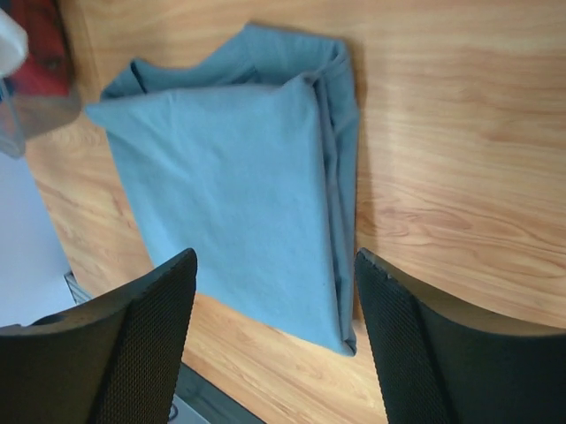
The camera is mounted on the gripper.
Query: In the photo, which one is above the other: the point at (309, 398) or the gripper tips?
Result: the gripper tips
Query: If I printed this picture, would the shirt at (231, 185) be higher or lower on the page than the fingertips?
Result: higher
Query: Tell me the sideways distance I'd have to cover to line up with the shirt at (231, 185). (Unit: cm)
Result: 3.7 to the left
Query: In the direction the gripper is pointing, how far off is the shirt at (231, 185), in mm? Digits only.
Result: 110
